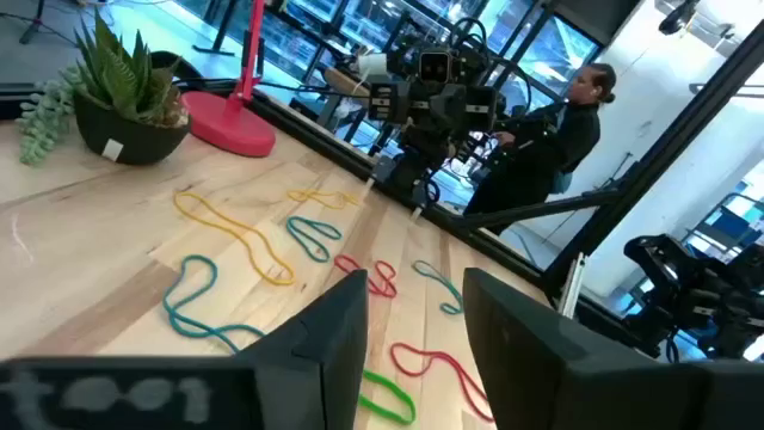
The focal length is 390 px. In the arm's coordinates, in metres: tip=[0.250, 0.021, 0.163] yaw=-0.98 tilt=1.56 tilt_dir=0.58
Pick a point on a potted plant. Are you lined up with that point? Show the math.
Potted plant: at (119, 102)
Where the gripper would land if lowered vertically: below the picture
Offset right in the picture ≈ -0.228 m
Offset up in the picture ≈ 0.260 m
Picture right, in the arm's axes = (cos(yaw), sin(yaw)) = (cos(-0.98), sin(-0.98)) = (0.557, -0.830)
Picture up, in the arm's axes = (-sin(yaw), cos(yaw)) = (0.830, 0.557)
Move = offset right × picture right + offset up × picture up = -0.228 × (0.557, -0.830) + 0.260 × (0.830, 0.557) = (0.089, 0.334) m
Goal = tip + move = (0.250, 0.021) + (0.089, 0.334) = (0.339, 0.355) m
Length of the move = √(0.089² + 0.334²) = 0.346 m
Lined up (within 0.02 m)? 0.346 ≥ 0.02, so no
